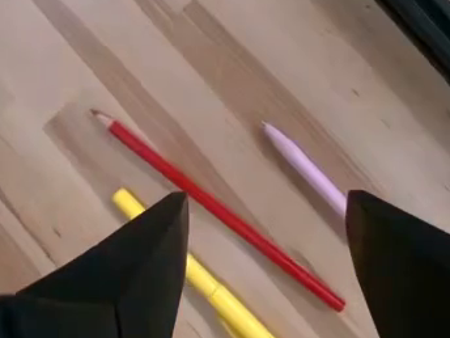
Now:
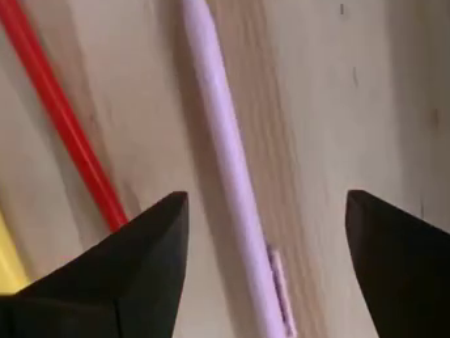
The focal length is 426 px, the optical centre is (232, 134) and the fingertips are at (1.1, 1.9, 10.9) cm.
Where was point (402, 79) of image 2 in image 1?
[413, 106]
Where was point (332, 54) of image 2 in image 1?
[364, 117]
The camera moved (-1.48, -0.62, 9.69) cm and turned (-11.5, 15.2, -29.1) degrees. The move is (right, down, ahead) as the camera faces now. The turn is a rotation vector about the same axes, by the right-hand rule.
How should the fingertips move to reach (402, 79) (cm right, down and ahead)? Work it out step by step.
Same point in image 1: (413, 106)
Lens distortion: small
With the camera's turn undone = (413, 106) rotated by (11.5, -15.2, 29.1) degrees = (308, 87)
Parallax in x = 308 - 402 = -94 px
Pixels from centre = 308 - 232 = 76 px
Depth = (focal length × move right - pixels from centre × move ahead) / parallax = (426 × (-1.48) - 76 × 9.69) / (-94) = (-630.48 - 736.44) / (-94) = -1366.92 / (-94) = 14.5 cm
Right of the camera = (x - centre x) × depth / focal length = (402 - 232) × 14.5 / 426 = 5.8 cm
Down from the camera = (y - centre y) × depth / focal length = (79 - 134) × 14.5 / 426 = -1.9 cm
Offset = (right, down, depth) - fingertips = (5.8, -1.9, 14.5) - (1.1, 1.9, 10.9) = (4.7, -3.8, 3.6) cm
Between the fingers? no
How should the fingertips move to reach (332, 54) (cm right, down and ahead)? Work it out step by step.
Same point in image 1: (364, 117)
Lens distortion: small
With the camera's turn undone = (364, 117) rotated by (11.5, -15.2, 29.1) degrees = (265, 73)
Parallax in x = 265 - 332 = -67 px
Pixels from centre = 265 - 232 = 33 px
Depth = (focal length × move right - pixels from centre × move ahead) / parallax = (426 × (-1.48) - 33 × 9.69) / (-67) = (-630.48 - 319.77) / (-67) = -950.25 / (-67) = 14.2 cm
Right of the camera = (x - centre x) × depth / focal length = (332 - 232) × 14.2 / 426 = 3.3 cm
Down from the camera = (y - centre y) × depth / focal length = (54 - 134) × 14.2 / 426 = -2.7 cm
Offset = (right, down, depth) - fingertips = (3.3, -2.7, 14.2) - (1.1, 1.9, 10.9) = (2.2, -4.6, 3.3) cm
Between the fingers? no
